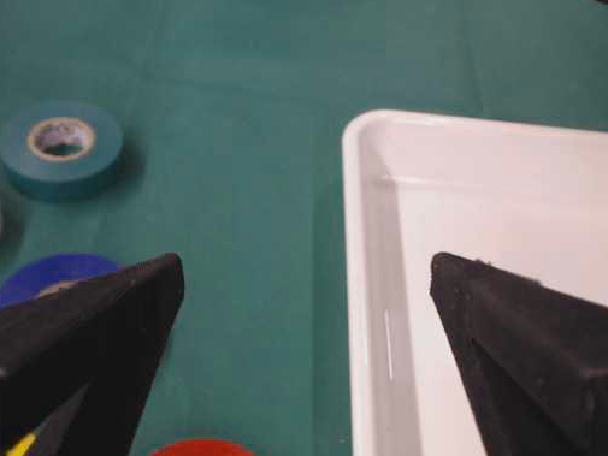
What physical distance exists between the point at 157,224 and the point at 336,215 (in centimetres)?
10.5

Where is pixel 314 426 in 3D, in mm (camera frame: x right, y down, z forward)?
(5, 96, 375)

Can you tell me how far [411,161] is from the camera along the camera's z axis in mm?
488

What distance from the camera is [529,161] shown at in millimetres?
491

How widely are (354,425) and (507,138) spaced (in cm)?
22.7

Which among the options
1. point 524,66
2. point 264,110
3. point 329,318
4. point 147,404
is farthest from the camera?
point 524,66

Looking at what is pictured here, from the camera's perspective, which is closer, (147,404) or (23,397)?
(23,397)

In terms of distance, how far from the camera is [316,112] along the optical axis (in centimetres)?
53.0

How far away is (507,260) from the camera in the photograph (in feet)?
1.515

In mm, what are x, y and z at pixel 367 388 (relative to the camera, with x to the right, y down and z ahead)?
(28, 71, 346)

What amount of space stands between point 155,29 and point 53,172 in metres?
0.174

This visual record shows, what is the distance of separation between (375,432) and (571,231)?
22.1 cm

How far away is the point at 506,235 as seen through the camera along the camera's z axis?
0.476 m

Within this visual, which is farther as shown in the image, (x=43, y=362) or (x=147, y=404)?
(x=147, y=404)

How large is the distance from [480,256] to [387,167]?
8.1 cm

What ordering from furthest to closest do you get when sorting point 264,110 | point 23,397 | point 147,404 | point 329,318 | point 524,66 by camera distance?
point 524,66, point 264,110, point 329,318, point 147,404, point 23,397

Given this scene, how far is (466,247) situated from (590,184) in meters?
0.103

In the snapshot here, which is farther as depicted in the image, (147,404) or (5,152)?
(5,152)

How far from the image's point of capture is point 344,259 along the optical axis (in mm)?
447

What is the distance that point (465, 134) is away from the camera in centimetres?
47.9

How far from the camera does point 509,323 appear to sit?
4.29 inches

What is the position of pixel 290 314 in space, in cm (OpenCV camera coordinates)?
(-0.7, 4.6, 41.7)

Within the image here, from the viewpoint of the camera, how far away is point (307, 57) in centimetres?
56.9
